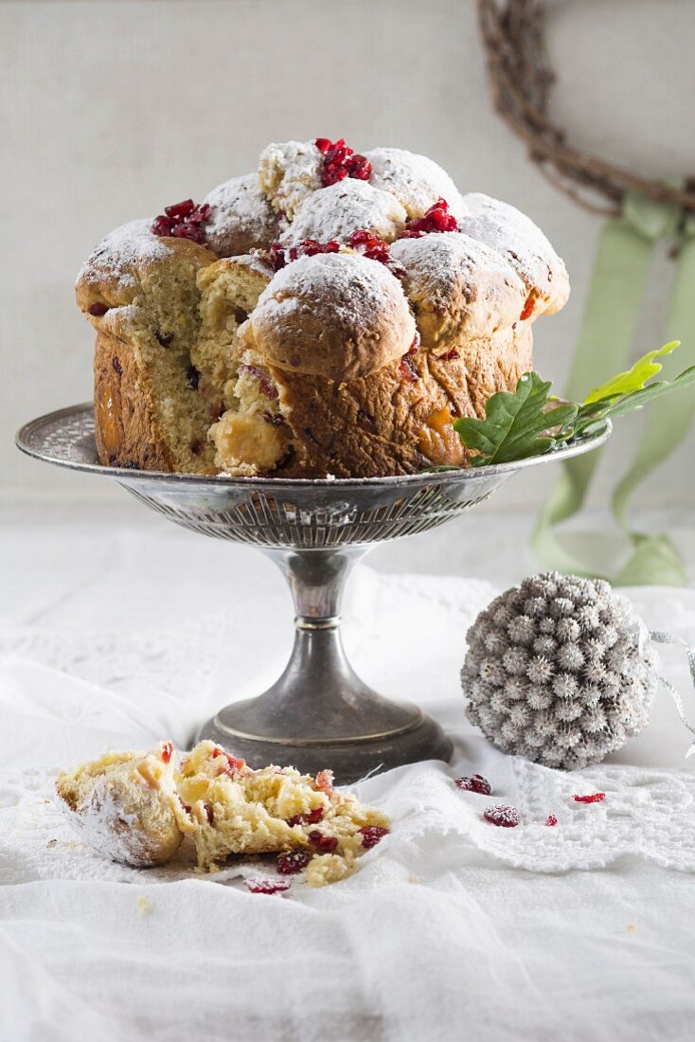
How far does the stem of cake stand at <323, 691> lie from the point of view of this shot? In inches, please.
36.4 in

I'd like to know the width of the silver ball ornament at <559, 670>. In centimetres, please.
8.4 cm

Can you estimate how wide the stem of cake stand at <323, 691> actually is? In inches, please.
4.3 in

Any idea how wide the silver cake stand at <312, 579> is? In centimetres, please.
22.1 cm

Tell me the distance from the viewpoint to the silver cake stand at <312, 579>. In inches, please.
36.3 in

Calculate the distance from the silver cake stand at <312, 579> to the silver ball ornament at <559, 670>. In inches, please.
4.9 in

